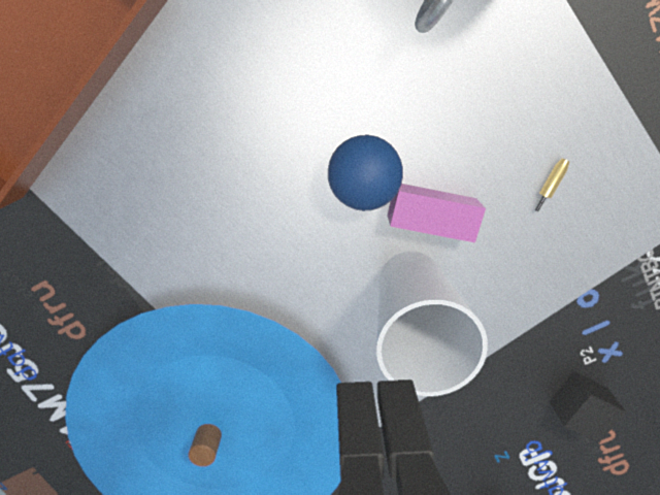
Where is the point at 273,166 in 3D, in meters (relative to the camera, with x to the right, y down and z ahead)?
(-0.045, -0.065, 0.431)

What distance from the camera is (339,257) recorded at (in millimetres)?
458

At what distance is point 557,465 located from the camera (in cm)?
53.7

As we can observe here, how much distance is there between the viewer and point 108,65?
383mm

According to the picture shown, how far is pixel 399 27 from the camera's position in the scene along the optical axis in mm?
394

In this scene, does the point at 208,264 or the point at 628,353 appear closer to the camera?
the point at 208,264

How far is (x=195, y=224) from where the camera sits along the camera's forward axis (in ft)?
1.471

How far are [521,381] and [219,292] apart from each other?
0.950 feet

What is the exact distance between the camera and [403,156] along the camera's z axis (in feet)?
1.400

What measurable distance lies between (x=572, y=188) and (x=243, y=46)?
0.280 metres

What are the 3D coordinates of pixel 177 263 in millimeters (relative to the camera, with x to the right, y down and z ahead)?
(-129, 14, 461)

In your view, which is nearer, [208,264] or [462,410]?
[208,264]

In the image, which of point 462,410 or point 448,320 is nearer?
point 448,320

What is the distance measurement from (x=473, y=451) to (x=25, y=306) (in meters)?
0.440

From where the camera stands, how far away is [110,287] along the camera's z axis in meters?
0.472

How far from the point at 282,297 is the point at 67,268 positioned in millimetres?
186

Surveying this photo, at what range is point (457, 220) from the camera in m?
0.414
